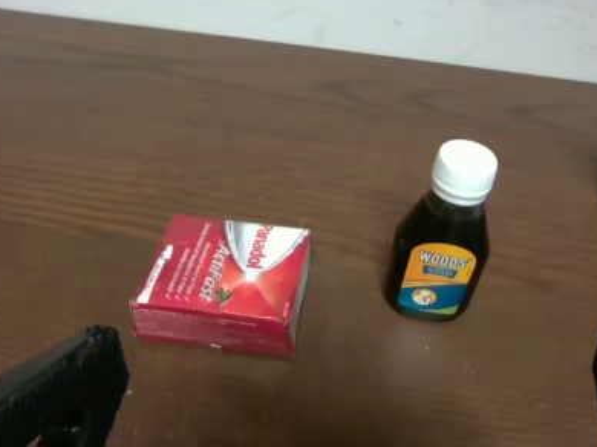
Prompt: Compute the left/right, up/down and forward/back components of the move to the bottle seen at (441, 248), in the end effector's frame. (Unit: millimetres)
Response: 50 mm to the right, 79 mm down, 148 mm forward.

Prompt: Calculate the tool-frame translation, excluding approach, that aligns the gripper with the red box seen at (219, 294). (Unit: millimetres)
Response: 67 mm to the left, 100 mm down.

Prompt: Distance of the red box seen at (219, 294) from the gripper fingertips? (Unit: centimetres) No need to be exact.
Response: 18 cm.

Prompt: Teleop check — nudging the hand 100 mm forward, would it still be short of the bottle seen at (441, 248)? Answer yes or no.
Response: Yes.

